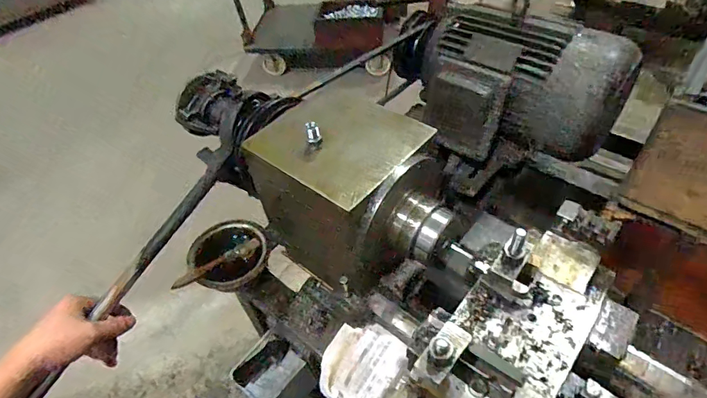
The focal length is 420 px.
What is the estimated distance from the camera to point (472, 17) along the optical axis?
69.0cm

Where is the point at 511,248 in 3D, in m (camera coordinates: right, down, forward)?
(0.157, 0.049, 0.416)

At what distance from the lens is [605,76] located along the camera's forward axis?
566 mm

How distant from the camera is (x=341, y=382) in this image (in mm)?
599

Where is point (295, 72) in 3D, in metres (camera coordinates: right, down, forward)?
(-0.361, -0.787, 2.602)

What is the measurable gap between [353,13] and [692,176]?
7.343 ft

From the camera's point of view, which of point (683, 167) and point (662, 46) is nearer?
point (683, 167)

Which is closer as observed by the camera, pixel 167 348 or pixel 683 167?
pixel 683 167

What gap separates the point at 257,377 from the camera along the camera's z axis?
2.126 feet

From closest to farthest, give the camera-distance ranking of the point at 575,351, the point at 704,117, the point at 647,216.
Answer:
the point at 575,351 < the point at 704,117 < the point at 647,216

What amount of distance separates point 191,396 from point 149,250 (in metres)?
0.982

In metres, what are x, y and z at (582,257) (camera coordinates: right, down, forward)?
(0.277, 0.070, 0.507)

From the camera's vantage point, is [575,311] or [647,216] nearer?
[575,311]

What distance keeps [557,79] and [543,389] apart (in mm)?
438

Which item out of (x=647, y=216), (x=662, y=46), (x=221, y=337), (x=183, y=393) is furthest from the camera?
(x=221, y=337)

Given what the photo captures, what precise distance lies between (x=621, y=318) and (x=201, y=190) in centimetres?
54.1

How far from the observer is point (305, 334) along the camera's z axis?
2.165 ft

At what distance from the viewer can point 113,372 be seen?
1.292 m

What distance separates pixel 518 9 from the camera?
0.641 metres

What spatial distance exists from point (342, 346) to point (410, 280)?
14.5 centimetres

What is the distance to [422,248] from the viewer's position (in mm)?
445

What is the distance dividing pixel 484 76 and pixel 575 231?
0.249 meters

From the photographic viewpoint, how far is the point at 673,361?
573 millimetres
